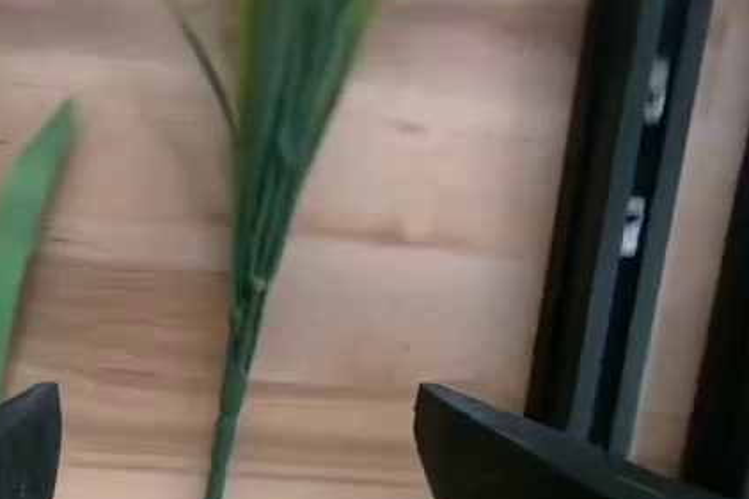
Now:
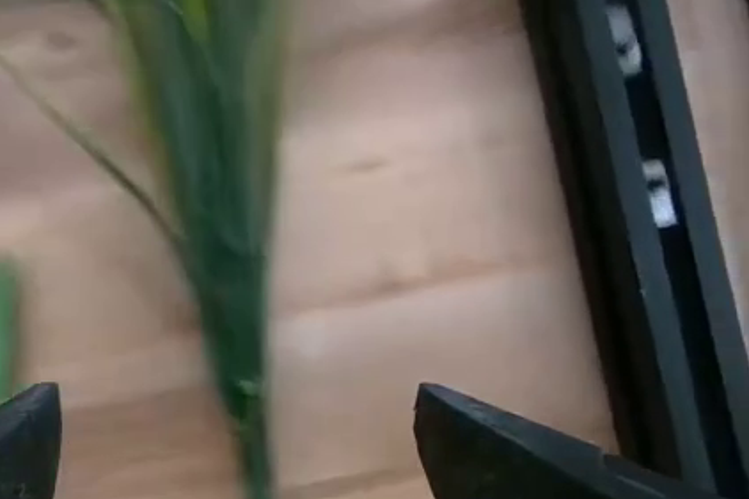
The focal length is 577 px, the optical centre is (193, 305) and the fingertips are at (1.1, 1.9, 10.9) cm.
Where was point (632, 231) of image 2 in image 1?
[601, 252]
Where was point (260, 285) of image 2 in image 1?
[293, 197]
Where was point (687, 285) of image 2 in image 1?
[623, 309]
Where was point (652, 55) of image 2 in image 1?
[672, 110]
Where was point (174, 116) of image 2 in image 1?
[275, 22]
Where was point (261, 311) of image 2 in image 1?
[287, 222]
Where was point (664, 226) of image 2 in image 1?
[625, 256]
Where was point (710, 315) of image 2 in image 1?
[630, 337]
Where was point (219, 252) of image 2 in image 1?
[271, 157]
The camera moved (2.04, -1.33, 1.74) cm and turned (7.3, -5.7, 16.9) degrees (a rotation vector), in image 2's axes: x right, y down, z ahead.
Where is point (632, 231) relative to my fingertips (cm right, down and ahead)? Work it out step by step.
Same point in image 1: (601, 252)
Lens distortion: small
Corrected for the turn = (601, 252) rotated by (-7.3, 5.7, -16.9) degrees = (660, 191)
Parallax in y = 191 - 231 = -40 px
Pixels from centre = 191 - 305 = -114 px
Depth = (focal length * move down - pixels from centre * move ahead) / parallax = (577 * (-1.33) - (-114) * 1.74) / (-40) = (-767.41 - (-198.36)) / (-40) = -569.05 / (-40) = 14.2 cm
Right of the camera ~ 11.0 cm
Down from the camera ~ -1.8 cm
From the fingertips = (right, down, depth) - fingertips = (11.0, -1.8, 14.2) - (1.1, 1.9, 10.9) = (9.9, -3.7, 3.3) cm
Between the fingers? no
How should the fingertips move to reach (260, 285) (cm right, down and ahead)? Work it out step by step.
Same point in image 1: (293, 197)
Lens distortion: small
Corrected for the turn = (293, 197) rotated by (-7.3, 5.7, -16.9) degrees = (325, 237)
Parallax in x = 325 - 260 = 65 px
Pixels from centre = 325 - 193 = 132 px
Depth = (focal length * move right - pixels from centre * move ahead) / parallax = (577 * 2.04 - 132 * 1.74) / 65 = (1177.08 - 229.68) / 65 = 947.4 / 65 = 14.6 cm
Right of the camera = (x - centre x) * depth / focal length = (260 - 193) * 14.6 / 577 = 1.7 cm
Down from the camera = (y - centre y) * depth / focal length = (285 - 305) * 14.6 / 577 = -0.5 cm
From the fingertips = (right, down, depth) - fingertips = (1.7, -0.5, 14.6) - (1.1, 1.9, 10.9) = (0.6, -2.4, 3.7) cm
Between the fingers? no
